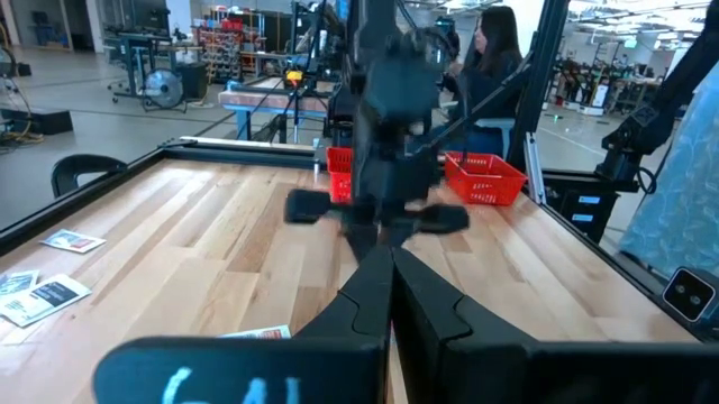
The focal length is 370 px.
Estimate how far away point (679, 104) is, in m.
0.699
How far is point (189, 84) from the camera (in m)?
4.044
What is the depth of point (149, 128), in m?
3.653
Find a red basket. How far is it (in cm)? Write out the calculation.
Location: (485, 181)
Edges: (446, 177), (524, 182)
Apparent size = √((524 − 446)² + (182 − 177)²) = 78 px
Real size ≈ 14.0 cm
Depth = focal length × real size ÷ apparent size = 370 × 14.0 ÷ 78 = 66.4 cm
